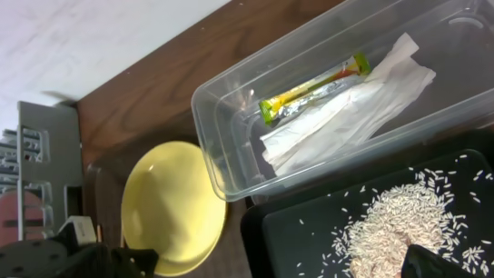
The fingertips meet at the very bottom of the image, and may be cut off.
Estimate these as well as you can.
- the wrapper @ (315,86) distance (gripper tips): 28.5 centimetres
